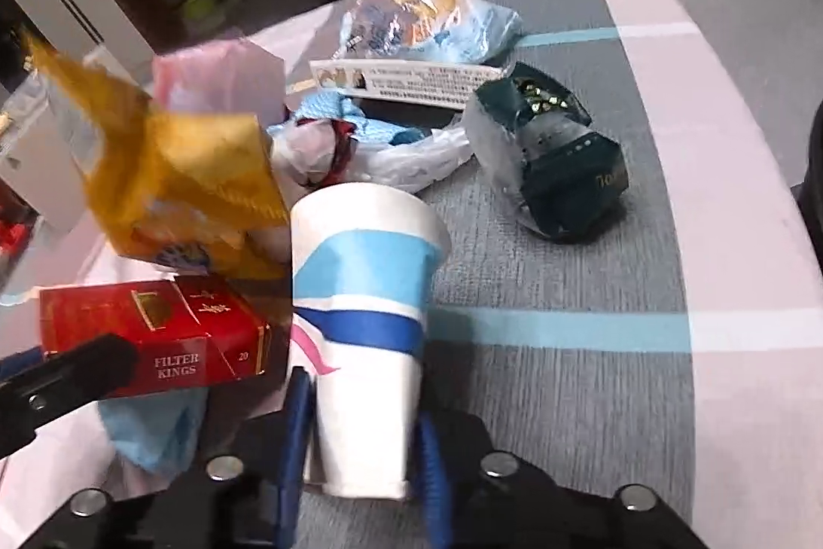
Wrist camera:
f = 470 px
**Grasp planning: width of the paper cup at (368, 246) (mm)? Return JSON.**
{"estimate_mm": 35}

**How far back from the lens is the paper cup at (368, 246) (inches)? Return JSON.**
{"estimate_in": 4.8}

